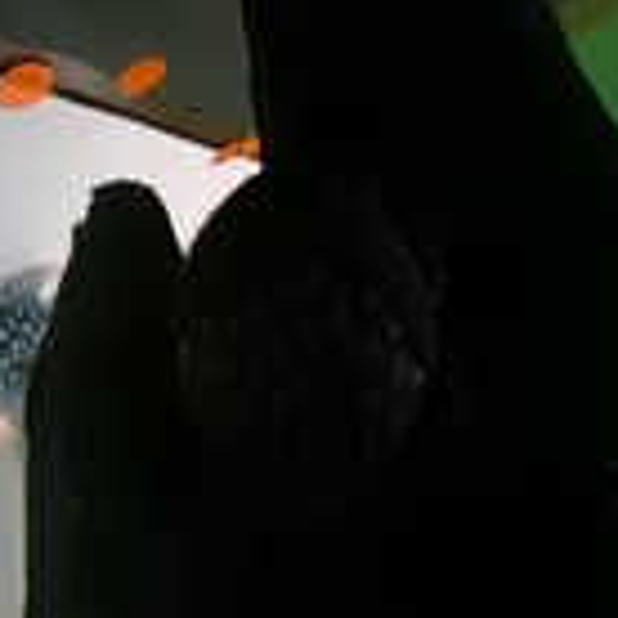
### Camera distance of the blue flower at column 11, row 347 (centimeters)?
20.6

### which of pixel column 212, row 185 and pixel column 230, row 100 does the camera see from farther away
pixel column 212, row 185

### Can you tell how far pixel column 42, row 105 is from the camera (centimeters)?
12.2

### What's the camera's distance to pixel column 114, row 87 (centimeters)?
13.2

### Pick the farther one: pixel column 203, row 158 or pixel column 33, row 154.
pixel column 203, row 158

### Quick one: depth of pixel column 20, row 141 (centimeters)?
13.1

